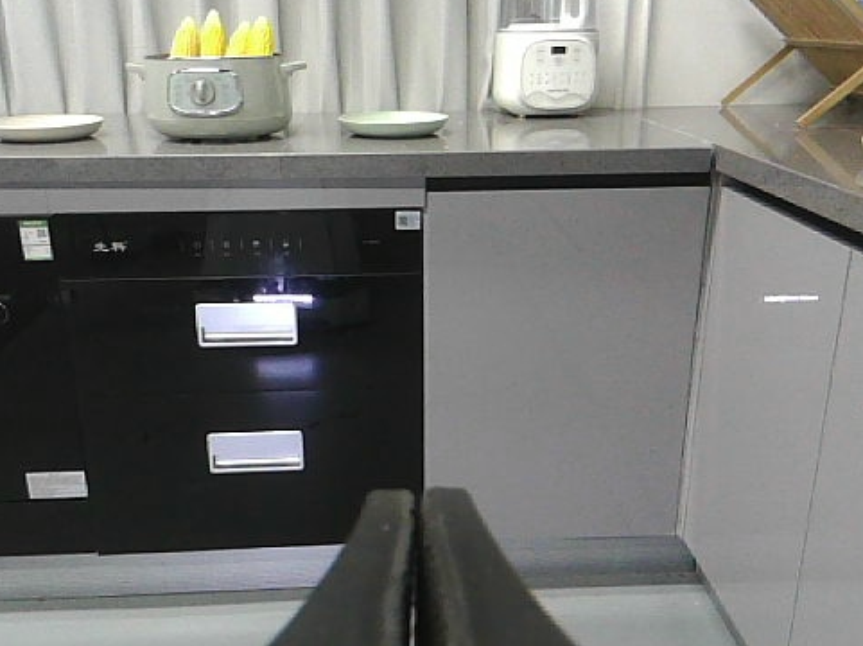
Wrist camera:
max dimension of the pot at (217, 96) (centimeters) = 24
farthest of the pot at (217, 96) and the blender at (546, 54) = blender
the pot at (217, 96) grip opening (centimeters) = 12
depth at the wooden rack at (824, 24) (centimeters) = 164
